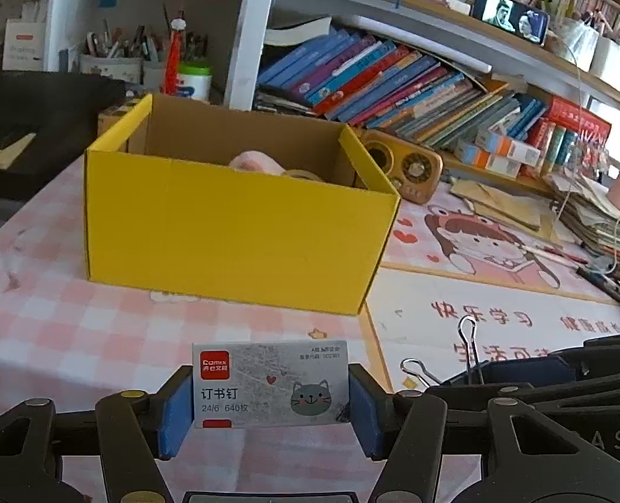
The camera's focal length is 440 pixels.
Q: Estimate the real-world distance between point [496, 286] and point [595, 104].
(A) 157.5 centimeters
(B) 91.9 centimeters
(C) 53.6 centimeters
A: (B) 91.9 centimeters
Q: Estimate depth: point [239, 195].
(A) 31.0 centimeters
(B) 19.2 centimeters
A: (A) 31.0 centimeters
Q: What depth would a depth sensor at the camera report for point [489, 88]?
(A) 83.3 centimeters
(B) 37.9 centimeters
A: (A) 83.3 centimeters
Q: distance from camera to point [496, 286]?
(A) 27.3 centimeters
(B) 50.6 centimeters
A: (B) 50.6 centimeters
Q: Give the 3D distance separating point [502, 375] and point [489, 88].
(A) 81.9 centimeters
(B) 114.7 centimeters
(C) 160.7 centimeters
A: (A) 81.9 centimeters
